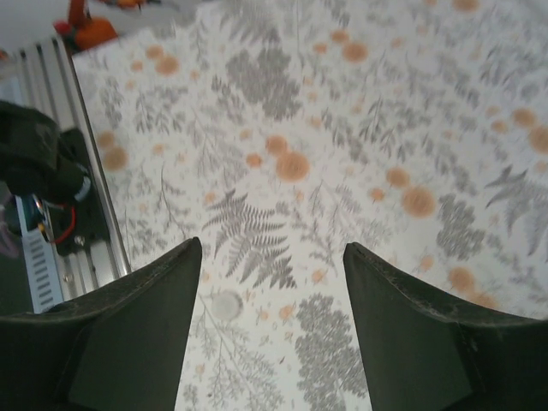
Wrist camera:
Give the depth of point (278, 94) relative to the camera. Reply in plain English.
Looks like 20.3 inches.
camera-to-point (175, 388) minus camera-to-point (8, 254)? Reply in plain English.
-14.1 inches, approximately.
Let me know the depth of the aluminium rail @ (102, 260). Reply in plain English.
The camera is 17.8 inches from the aluminium rail @ (102, 260).
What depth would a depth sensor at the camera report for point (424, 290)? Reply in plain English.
3.5 inches from the camera.
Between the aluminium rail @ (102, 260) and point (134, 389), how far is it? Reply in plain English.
approx 16.6 inches
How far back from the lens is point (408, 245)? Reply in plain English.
Depth: 16.5 inches.
